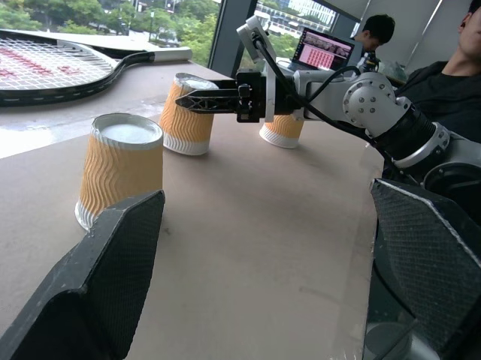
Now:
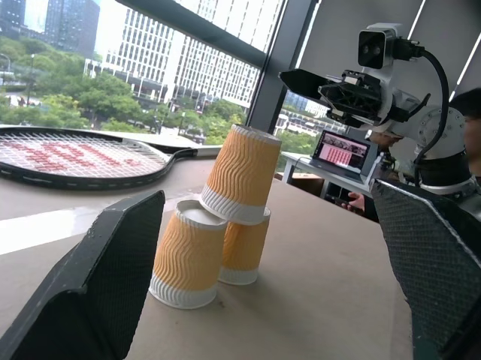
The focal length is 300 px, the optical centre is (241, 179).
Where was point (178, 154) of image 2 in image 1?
[129, 59]
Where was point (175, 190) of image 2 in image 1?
[124, 102]
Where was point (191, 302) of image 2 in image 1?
hidden
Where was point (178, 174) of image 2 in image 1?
[129, 83]
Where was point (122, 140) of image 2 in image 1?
[56, 42]
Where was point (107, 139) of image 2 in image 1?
[37, 41]
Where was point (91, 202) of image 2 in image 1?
[10, 120]
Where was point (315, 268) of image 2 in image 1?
[280, 184]
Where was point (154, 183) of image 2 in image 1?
[96, 95]
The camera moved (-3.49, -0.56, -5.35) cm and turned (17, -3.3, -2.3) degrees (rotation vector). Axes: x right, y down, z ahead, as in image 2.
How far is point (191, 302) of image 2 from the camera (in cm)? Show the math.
Match in image 1: hidden, so can't triangulate
Depth by eye ≈ 27.1 cm
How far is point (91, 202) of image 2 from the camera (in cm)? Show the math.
Match in image 1: (10, 120)
Lens distortion: too large to triangulate
Depth by eye ≈ 40.2 cm
